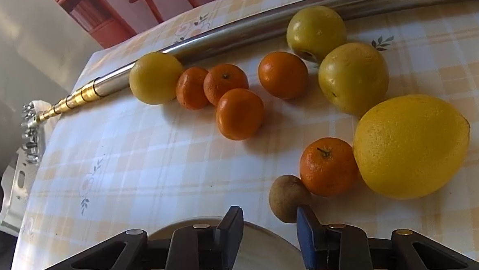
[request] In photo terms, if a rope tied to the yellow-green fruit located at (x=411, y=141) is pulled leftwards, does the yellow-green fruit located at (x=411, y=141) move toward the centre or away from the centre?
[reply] toward the centre
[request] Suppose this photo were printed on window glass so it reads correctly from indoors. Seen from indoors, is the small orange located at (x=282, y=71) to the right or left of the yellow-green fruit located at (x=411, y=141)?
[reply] left
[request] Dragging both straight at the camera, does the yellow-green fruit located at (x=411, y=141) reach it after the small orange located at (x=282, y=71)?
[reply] no
